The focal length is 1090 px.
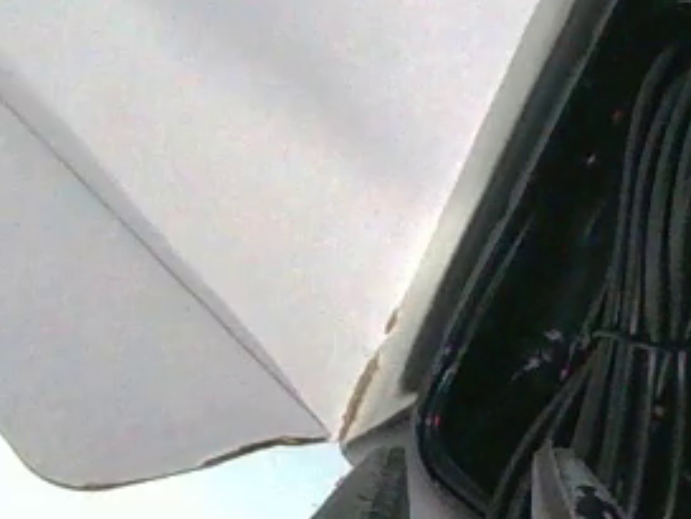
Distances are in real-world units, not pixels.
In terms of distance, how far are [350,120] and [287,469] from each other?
14.0 cm

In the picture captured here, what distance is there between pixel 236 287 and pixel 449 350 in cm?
5.2

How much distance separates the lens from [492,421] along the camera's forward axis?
21.2 cm

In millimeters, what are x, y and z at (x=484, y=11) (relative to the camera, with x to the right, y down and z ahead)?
(24, -42, 186)

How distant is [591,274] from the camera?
196 mm

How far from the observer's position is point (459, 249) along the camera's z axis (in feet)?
0.668

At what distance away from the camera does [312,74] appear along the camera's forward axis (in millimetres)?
213

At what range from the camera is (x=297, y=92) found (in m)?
0.217

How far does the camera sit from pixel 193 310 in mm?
243

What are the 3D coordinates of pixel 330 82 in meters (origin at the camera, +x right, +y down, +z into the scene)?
(-0.002, -0.033, 0.211)

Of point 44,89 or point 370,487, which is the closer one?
point 370,487

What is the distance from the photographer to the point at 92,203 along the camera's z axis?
0.265m

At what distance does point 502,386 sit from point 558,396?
0.013m

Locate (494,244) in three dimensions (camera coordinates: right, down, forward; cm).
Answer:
(2.8, -0.3, 19.7)

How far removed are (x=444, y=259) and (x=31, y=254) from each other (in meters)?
0.096

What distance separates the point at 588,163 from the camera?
19.0cm

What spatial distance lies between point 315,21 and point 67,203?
84 mm

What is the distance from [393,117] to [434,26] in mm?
18

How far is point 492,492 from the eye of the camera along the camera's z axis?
20.8 centimetres
